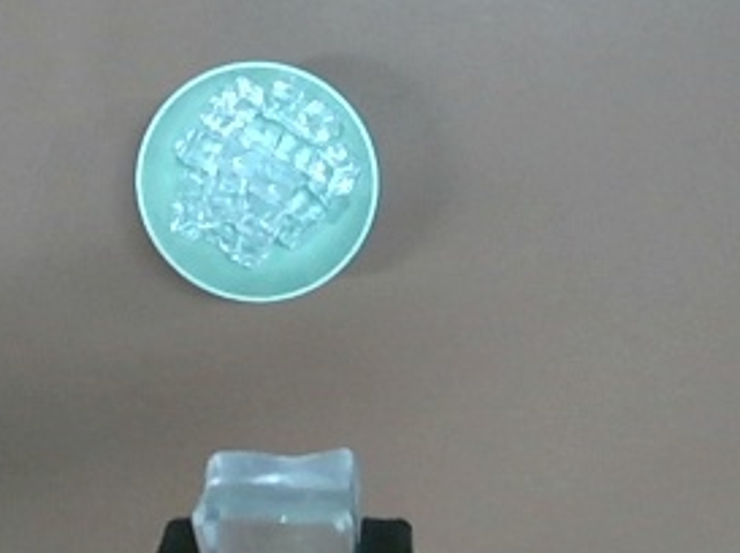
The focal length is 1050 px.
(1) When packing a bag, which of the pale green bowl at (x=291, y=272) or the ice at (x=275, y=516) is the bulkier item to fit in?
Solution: The pale green bowl
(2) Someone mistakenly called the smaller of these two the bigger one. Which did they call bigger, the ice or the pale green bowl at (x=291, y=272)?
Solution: The ice
